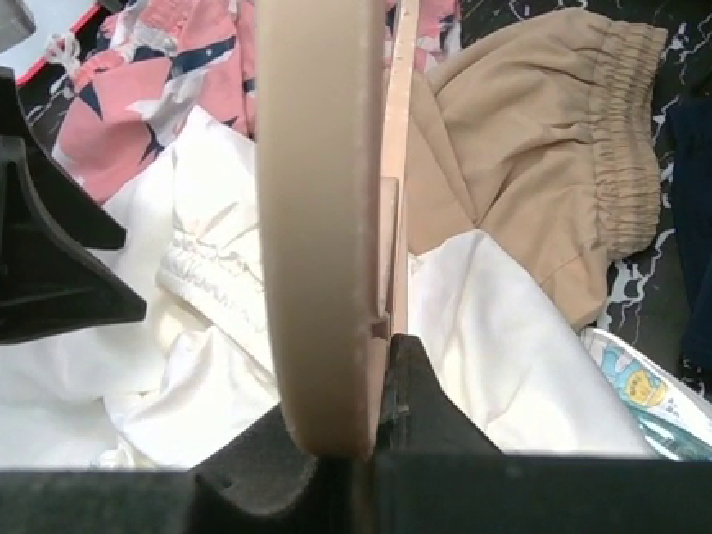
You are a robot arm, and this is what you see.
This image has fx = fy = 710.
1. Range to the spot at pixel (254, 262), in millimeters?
422 millimeters
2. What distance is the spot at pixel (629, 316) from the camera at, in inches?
16.6 inches
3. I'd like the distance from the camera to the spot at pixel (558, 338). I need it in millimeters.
365 millimeters
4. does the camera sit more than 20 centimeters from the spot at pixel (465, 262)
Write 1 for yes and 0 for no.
1
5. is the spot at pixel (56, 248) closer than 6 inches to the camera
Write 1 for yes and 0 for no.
0
